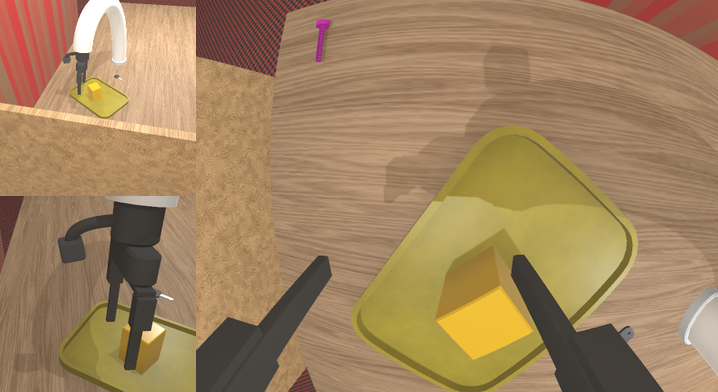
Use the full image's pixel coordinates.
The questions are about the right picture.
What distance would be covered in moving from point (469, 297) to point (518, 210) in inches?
3.46

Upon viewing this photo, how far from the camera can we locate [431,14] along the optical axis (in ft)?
0.61

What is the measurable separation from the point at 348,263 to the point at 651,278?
33.5 centimetres

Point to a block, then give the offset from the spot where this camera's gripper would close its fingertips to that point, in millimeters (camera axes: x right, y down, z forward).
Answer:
(482, 305), offset (37, 31, 20)

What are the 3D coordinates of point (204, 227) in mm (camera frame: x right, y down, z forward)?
(-473, 61, 298)

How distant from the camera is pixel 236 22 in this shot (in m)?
0.93

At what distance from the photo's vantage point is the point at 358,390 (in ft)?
0.90

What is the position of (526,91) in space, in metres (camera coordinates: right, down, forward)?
(0.060, -0.088, 0.195)

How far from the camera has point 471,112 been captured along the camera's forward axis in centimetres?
20.1

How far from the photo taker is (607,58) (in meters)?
0.18

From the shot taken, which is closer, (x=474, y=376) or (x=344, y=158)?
(x=344, y=158)

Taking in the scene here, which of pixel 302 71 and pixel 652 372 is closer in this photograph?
pixel 302 71

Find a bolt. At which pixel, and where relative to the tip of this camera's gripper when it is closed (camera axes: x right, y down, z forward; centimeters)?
(323, 27), offset (-10.8, -20.7, 5.4)

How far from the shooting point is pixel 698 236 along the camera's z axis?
205 millimetres

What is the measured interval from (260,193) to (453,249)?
0.52 metres

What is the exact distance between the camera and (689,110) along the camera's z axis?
7.18 inches

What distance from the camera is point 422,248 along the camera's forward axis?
0.728ft

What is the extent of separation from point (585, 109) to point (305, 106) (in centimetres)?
26.6

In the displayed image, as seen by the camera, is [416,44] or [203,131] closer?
[416,44]

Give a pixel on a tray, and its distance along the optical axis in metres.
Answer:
(511, 220), 0.212 metres
